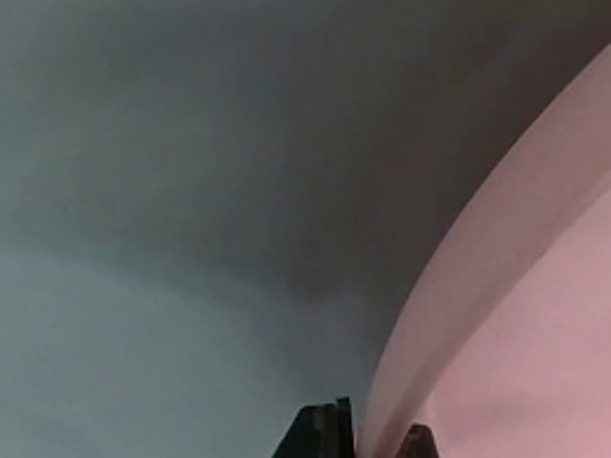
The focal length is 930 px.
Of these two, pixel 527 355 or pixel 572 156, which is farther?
pixel 527 355

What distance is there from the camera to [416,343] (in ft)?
0.370

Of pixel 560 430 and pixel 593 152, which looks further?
pixel 560 430

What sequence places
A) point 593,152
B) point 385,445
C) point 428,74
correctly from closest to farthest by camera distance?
1. point 593,152
2. point 385,445
3. point 428,74

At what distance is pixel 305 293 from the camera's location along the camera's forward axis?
0.161m

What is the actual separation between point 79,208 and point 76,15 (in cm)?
2.9

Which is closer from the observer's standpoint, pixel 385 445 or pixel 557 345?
pixel 385 445

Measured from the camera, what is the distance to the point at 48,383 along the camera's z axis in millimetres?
161

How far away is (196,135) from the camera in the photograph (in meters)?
0.142

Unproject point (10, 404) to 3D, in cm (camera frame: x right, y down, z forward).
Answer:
(-5.0, 3.0, 16.1)

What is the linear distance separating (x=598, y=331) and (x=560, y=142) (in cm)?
6.4

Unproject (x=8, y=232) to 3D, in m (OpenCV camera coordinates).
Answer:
(-0.044, 0.001, 0.144)

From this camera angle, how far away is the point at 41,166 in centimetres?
14.0

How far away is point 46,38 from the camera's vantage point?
0.427 feet

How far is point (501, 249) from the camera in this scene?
0.331 feet

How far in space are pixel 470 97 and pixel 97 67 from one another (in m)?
0.056

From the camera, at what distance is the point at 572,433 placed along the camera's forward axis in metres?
0.178

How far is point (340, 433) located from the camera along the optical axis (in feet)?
0.430

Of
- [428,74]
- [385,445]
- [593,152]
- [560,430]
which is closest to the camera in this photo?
[593,152]

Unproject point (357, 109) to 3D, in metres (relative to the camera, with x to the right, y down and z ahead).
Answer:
(0.008, -0.018, 0.144)

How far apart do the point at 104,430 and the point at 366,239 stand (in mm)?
59

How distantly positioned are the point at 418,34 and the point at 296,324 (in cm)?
5.5

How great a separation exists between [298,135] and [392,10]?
2.3 cm
